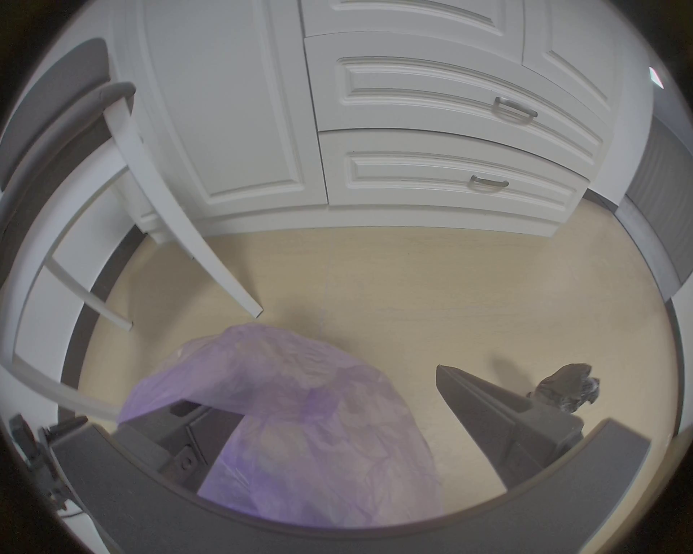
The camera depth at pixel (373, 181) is 39.8 cm.
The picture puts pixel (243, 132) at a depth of 29.9 cm.
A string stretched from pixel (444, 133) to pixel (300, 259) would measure 43.0 cm.
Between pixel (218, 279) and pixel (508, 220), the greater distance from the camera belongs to pixel (508, 220).
